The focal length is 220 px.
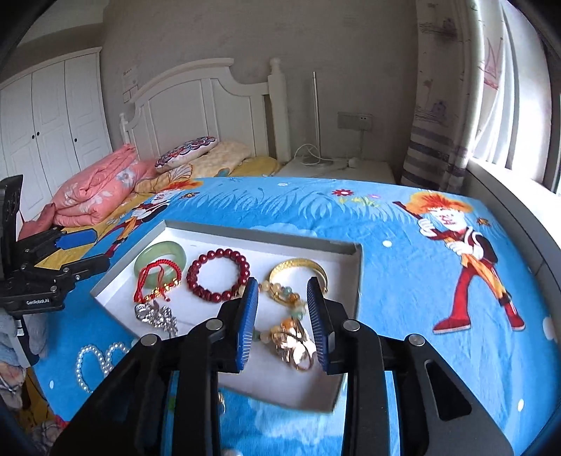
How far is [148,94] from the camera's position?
113.4 centimetres

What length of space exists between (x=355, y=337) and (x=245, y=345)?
0.041 meters

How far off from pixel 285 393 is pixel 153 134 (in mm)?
1787

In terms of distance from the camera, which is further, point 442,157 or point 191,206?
point 442,157

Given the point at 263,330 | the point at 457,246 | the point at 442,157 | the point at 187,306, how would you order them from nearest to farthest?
the point at 263,330 → the point at 187,306 → the point at 457,246 → the point at 442,157

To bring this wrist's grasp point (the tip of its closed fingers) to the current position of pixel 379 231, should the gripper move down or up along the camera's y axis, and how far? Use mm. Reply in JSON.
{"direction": "up", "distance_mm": 38}

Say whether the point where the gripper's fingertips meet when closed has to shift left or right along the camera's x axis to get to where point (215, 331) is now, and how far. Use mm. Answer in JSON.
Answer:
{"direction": "left", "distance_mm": 26}

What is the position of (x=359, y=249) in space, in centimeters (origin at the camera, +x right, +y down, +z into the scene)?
(8.1, 1.8, 21.4)

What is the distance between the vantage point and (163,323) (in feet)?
0.586

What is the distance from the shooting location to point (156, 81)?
105.0 cm

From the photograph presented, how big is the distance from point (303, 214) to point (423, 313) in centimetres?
22.7

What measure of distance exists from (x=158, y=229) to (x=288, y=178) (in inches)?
11.44

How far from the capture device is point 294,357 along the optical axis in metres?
0.149

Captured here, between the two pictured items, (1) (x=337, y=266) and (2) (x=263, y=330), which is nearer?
(2) (x=263, y=330)

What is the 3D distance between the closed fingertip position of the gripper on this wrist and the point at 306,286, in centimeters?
9.3

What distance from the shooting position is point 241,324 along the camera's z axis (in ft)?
0.255

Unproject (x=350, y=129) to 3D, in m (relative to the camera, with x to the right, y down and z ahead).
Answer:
(0.344, -0.513, 0.964)

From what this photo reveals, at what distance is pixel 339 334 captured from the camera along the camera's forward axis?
0.074 meters

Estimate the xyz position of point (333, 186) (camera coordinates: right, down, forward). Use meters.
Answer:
(0.103, -0.091, 0.415)

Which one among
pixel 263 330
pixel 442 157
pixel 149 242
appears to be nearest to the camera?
pixel 263 330

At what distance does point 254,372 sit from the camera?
147 mm

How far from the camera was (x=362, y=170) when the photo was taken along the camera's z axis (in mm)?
890

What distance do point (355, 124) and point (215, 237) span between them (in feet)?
3.169

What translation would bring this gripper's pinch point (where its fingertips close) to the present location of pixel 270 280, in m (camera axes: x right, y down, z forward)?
(-0.013, 0.013, 0.089)

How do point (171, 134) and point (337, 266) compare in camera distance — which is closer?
point (337, 266)

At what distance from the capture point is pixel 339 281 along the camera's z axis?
213mm

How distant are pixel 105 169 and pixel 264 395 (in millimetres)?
1266
